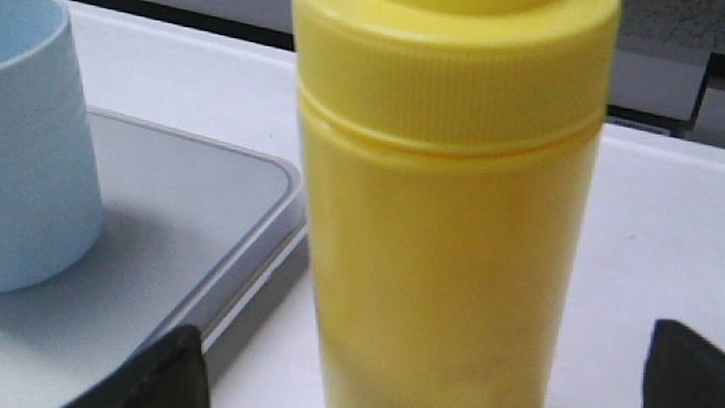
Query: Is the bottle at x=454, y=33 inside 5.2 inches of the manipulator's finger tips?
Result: Yes
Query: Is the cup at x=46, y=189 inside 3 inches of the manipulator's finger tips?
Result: No
